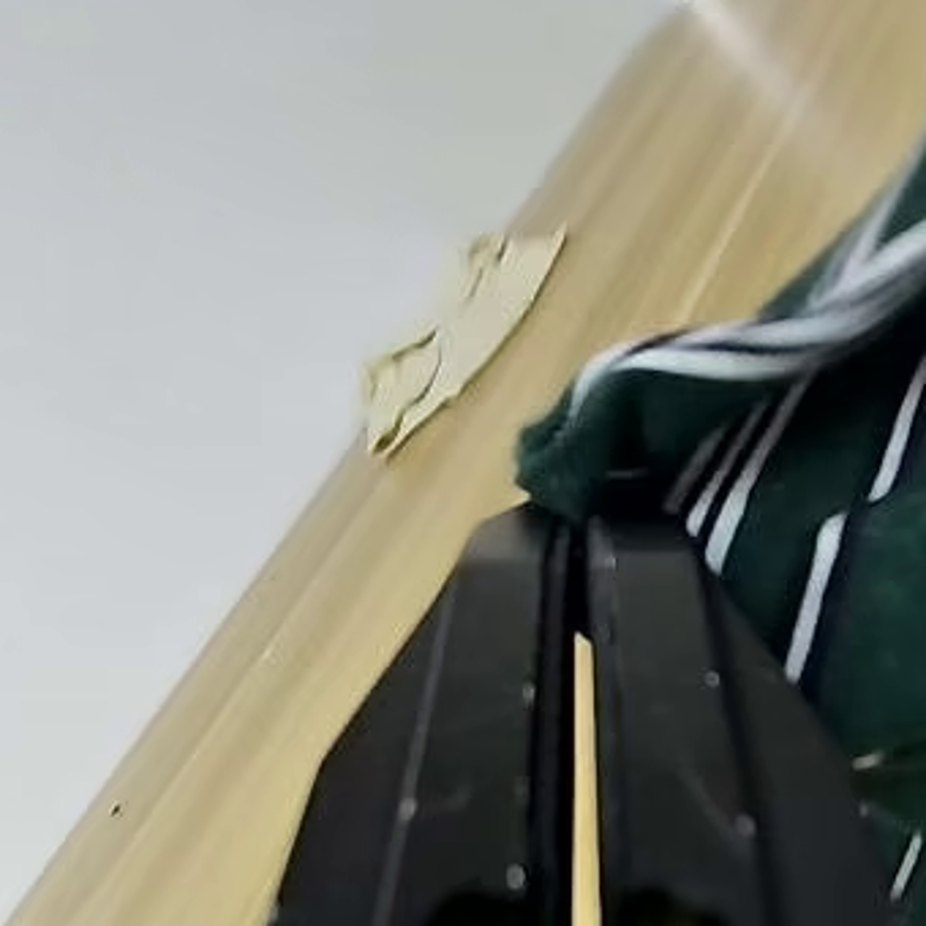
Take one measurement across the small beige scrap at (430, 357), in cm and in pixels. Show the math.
True span ≈ 21.5 cm
Edge pixels: (365, 433), (534, 238)
Span in the image = √((534 − 365)² + (433 − 238)²) = 258 px
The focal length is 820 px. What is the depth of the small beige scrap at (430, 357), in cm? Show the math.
Depth = focal length × true span / span in the image = 820 × 21.5 / 258 = 68.3 cm
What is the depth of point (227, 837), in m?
0.379
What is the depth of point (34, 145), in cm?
58.2
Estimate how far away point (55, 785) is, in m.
0.564
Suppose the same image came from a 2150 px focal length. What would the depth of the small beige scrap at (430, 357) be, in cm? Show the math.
Depth = focal length × true span / span in the image = 2150 × 21.5 / 258 = 179.2 cm
